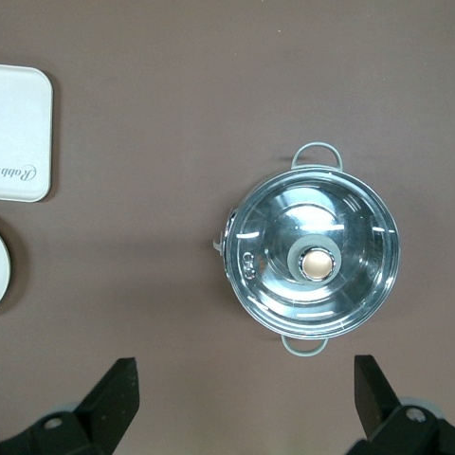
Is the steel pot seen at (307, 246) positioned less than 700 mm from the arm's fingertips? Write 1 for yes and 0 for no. 1
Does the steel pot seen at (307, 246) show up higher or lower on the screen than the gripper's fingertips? higher
